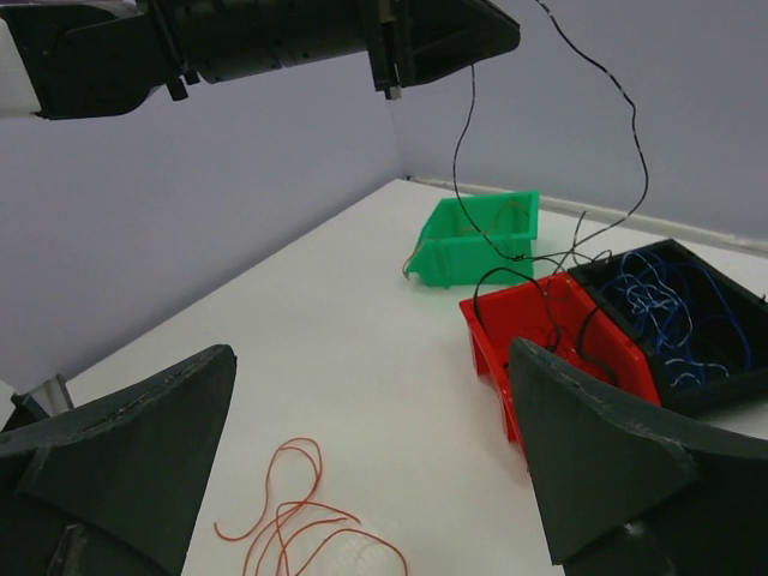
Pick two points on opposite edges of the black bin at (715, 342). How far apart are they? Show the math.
True span ≈ 17.3 cm
Edge pixels: (640, 248), (746, 398)
Apparent span = sqrt((746 - 640)^2 + (398 - 248)^2) = 184 px
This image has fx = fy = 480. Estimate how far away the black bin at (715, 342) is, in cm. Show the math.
Depth = focal length * true span / apparent span = 480 * 17.3 / 184 = 45.1 cm
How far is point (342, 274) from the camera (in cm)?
75.8
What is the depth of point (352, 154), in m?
0.940
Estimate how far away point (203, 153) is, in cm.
74.8
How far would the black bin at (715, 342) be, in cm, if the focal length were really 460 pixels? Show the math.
Depth = focal length * true span / apparent span = 460 * 17.3 / 184 = 43.2 cm
